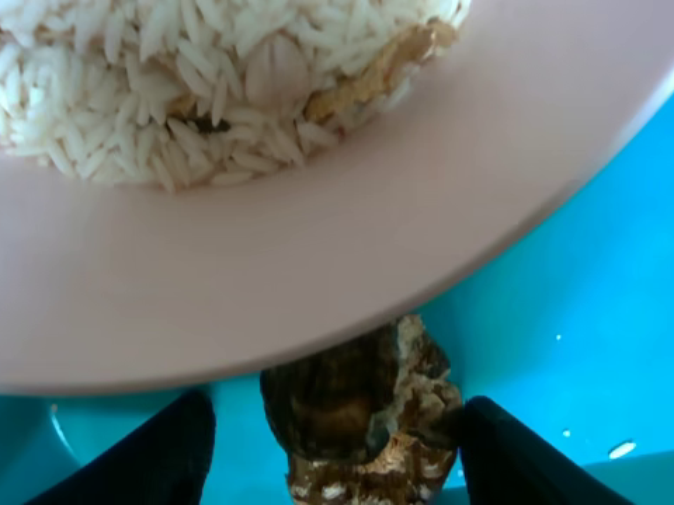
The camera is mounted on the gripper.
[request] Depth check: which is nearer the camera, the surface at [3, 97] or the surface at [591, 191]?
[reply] The surface at [3, 97], by the look of it.
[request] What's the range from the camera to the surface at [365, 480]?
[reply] Roughly 0.086m from the viewpoint.
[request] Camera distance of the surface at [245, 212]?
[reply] Maybe 0.063m.
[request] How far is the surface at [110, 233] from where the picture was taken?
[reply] I'd say 0.060m.
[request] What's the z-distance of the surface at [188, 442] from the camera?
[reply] It's about 0.081m away.
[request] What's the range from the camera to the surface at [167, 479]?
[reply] Somewhere near 0.072m.
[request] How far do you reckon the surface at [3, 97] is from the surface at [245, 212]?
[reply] Just about 0.036m.
